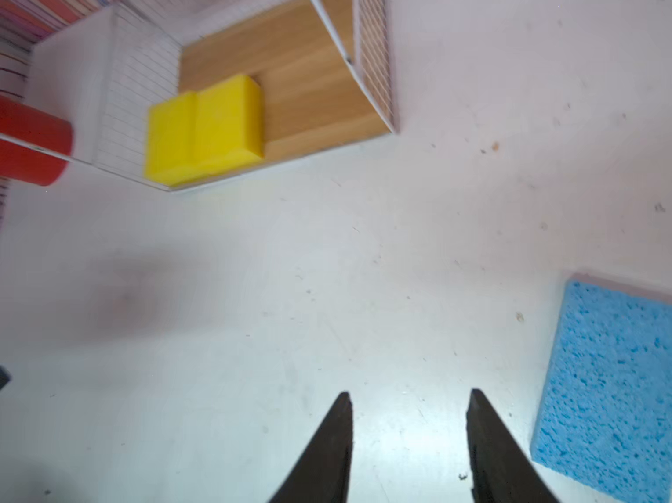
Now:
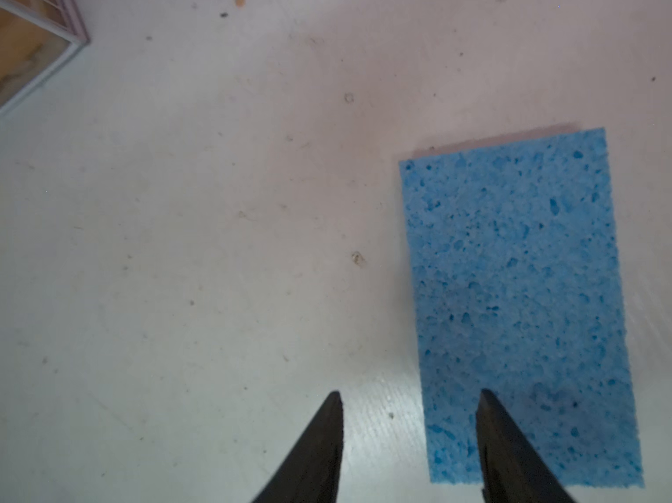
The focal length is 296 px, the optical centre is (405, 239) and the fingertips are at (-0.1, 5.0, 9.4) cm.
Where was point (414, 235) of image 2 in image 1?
[566, 322]
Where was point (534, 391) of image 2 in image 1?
[612, 437]
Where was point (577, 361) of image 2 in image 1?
[645, 432]
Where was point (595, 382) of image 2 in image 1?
[652, 449]
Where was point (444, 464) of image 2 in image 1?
[543, 453]
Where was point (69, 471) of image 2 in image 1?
[299, 358]
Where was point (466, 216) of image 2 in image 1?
[602, 325]
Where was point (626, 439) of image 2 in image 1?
[662, 489]
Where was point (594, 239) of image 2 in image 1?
out of view
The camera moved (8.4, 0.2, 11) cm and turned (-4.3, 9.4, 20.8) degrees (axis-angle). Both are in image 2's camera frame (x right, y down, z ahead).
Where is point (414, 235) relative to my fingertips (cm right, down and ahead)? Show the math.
In image 1: (566, 322)
Lens distortion: small
Without the rotation = (566, 322) rotated by (4.3, -9.4, -20.8) degrees = (520, 245)
Parallax in x = 520 - 414 = 106 px
Pixels from centre = 520 - 405 = 115 px
Depth = (focal length · move right - pixels from centre · move ahead) / parallax = (296 · 8.4 - 115 · 11) / 106 = (2486.4 - 1265) / 106 = 1221.4 / 106 = 11.5 cm
Right of the camera = (x - centre x) · depth / focal length = (414 - 405) · 11.5 / 296 = 0.3 cm
Down from the camera = (y - centre y) · depth / focal length = (235 - 239) · 11.5 / 296 = -0.2 cm
From the fingertips = (right, down, depth) - fingertips = (0.3, -0.2, 11.5) - (-0.1, 5.0, 9.4) = (0.4, -5.2, 2.1) cm
Is that point where the fingertips would close? no
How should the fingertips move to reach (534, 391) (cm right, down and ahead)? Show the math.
In image 1: (612, 437)
Lens distortion: small, but non-square pixels can throw off triangulation
Depth by eye ≈ 10.9 cm
Right of the camera ≈ 4.8 cm
Down from the camera ≈ 5.3 cm
From the fingertips = (right, down, depth) - fingertips = (4.8, 5.3, 10.9) - (-0.1, 5.0, 9.4) = (4.9, 0.3, 1.5) cm
Is that point where the fingertips would close? maybe
